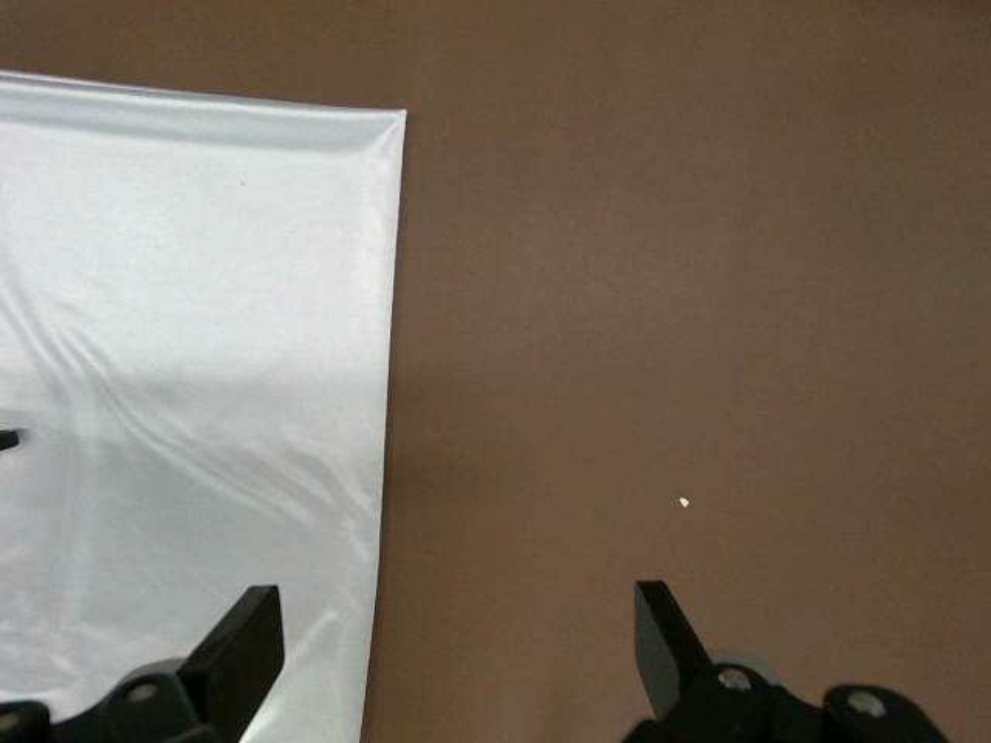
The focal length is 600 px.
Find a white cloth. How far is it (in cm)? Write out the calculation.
Location: (197, 243)
Opposite edges: (168, 656), (202, 97)
Apparent span = √((202 − 168)² + (656 − 97)²) = 560 px
Actual span ≈ 54.9 cm
Depth = focal length × actual span ÷ apparent span = 600 × 54.9 ÷ 560 = 58.8 cm
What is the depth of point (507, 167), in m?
0.564
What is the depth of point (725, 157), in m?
0.566
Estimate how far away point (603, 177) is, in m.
0.566
